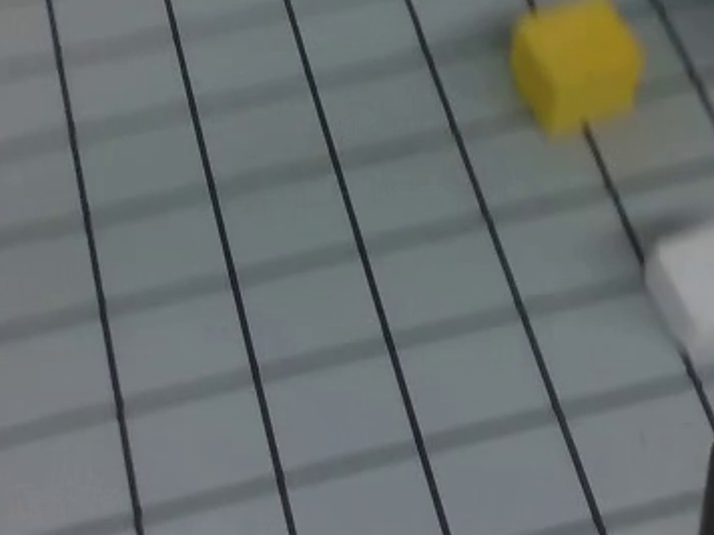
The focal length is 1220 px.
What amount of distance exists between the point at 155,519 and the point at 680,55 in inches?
11.55

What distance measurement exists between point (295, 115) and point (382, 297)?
9.5 cm

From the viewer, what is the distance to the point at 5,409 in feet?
1.484

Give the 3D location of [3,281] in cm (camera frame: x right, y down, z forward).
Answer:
(-13.9, 0.5, 47.9)

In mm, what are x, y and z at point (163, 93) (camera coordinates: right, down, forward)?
(-84, -76, 524)

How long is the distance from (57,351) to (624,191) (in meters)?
0.232

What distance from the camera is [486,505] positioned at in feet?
1.417

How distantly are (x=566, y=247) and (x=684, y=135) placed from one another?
7.5cm

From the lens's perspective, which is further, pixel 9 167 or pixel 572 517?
pixel 9 167

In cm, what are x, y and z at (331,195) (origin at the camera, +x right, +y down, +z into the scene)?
(-1.0, -2.9, 49.6)

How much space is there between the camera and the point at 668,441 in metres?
0.442

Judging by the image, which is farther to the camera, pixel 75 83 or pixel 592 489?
pixel 75 83

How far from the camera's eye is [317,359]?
1.509 ft

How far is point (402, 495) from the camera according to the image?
434 mm

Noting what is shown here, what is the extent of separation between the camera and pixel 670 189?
494 mm

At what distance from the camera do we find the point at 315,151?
0.506 m

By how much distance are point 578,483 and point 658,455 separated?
31 millimetres

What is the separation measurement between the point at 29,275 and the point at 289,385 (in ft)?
0.376

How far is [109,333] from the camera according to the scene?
0.467m

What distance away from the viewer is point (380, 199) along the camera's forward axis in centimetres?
49.4
